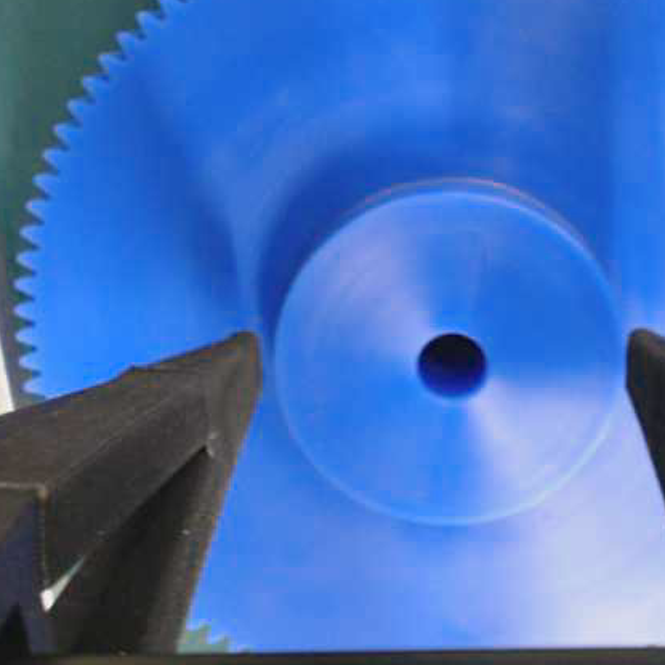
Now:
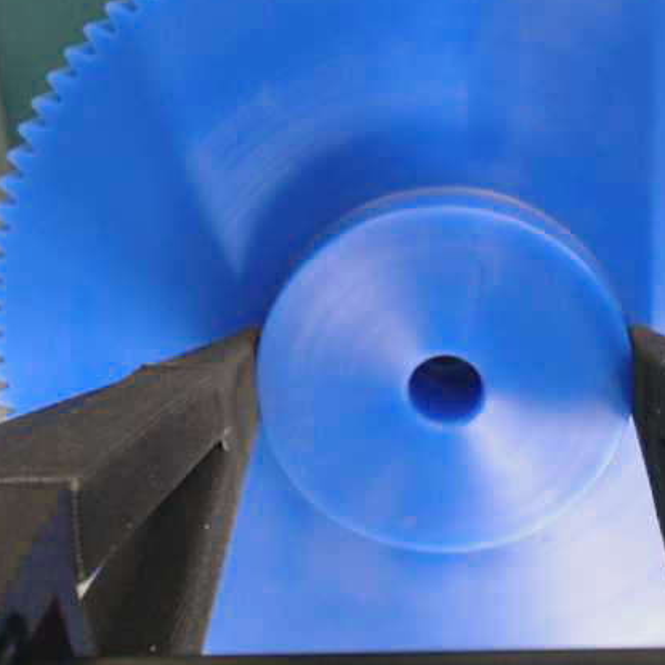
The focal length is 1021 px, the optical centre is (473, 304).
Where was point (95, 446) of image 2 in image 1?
on the gripper
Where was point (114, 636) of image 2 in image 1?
on the gripper
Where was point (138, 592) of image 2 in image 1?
on the gripper
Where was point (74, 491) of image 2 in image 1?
on the gripper
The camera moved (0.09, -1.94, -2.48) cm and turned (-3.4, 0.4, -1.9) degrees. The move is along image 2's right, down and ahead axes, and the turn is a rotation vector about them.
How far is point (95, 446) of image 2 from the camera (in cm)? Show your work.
In image 1: it moves with the camera, so can't triangulate
Estimated depth ~ 10.9 cm
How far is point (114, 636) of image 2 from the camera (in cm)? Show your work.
In image 1: it moves with the camera, so can't triangulate
Estimated depth ~ 12.6 cm
